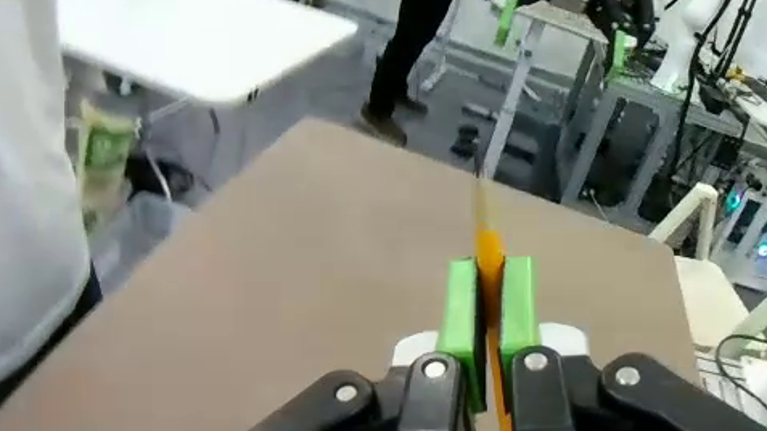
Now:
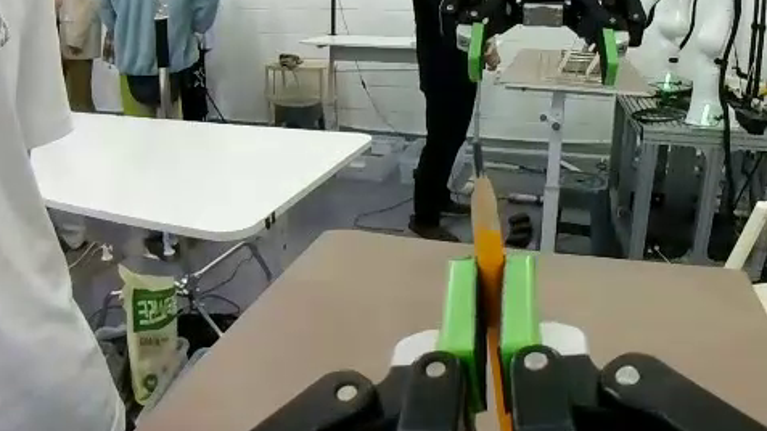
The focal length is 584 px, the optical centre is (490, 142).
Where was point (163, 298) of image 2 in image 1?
[118, 140]
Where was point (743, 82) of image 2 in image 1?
[715, 59]
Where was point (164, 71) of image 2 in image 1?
out of view
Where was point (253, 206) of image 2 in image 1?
[239, 77]
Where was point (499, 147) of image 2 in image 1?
[464, 53]
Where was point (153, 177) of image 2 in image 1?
[144, 27]
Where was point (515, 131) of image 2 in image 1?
[483, 41]
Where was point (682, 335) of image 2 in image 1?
[607, 291]
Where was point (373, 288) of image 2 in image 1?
[344, 184]
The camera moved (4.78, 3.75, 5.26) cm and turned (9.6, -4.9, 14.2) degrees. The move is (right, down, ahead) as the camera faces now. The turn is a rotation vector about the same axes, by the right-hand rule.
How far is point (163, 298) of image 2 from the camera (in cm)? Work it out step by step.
Match in image 1: (118, 140)
Lens distortion: too large to triangulate
Depth: about 149.1 cm
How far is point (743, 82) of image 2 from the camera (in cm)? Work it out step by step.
Match in image 1: (715, 59)
Lens distortion: too large to triangulate
Depth: about 278.9 cm
